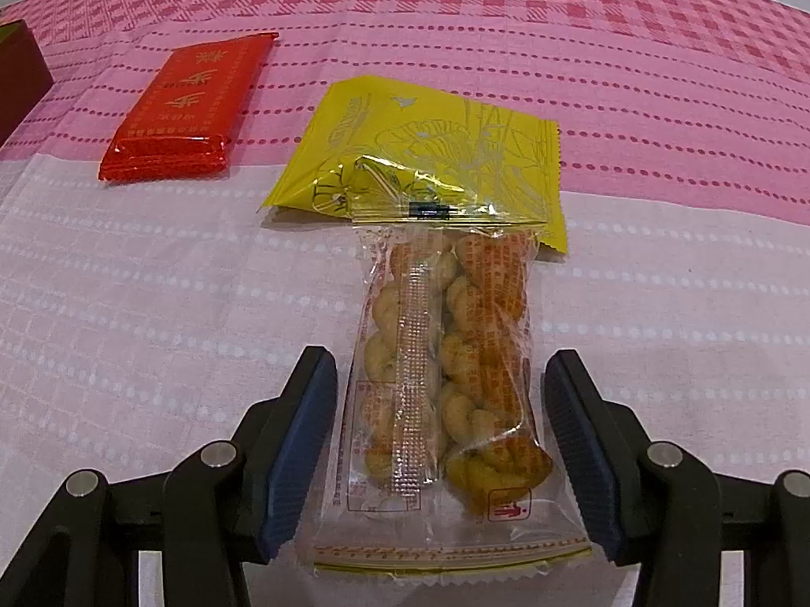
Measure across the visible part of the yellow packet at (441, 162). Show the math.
Real span ≈ 9.1 cm
Edges: (303, 136), (559, 184)
Span in the image = √((559 - 303)² + (184 - 136)²) = 260 px
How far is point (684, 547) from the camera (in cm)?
5.2
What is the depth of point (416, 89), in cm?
18.1
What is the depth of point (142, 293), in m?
0.140
